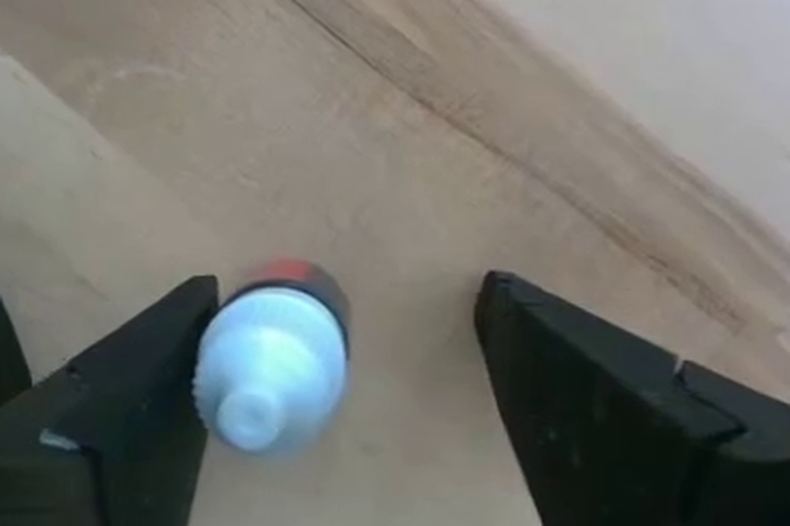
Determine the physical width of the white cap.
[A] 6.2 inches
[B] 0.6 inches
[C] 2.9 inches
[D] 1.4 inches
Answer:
B
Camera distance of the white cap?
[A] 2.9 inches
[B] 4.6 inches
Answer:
A
